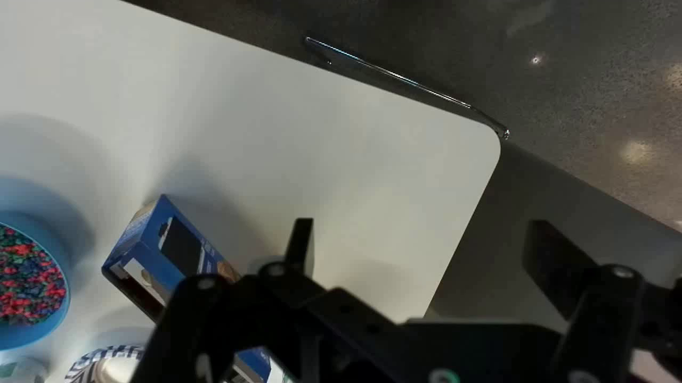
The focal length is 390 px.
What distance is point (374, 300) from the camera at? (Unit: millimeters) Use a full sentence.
In this image, the depth of point (374, 300) is roughly 584 millimeters.
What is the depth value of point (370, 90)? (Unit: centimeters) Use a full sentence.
From the viewpoint of this photo, point (370, 90) is 47 centimeters away.
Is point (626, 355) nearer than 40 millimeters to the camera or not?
No.
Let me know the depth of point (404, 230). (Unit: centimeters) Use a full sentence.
In this image, the depth of point (404, 230) is roughly 54 centimeters.
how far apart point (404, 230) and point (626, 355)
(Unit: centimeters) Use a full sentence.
The distance of point (404, 230) from point (626, 355) is about 47 centimeters.
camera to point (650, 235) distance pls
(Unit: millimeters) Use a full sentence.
The distance from the camera to point (650, 235) is 771 millimeters.
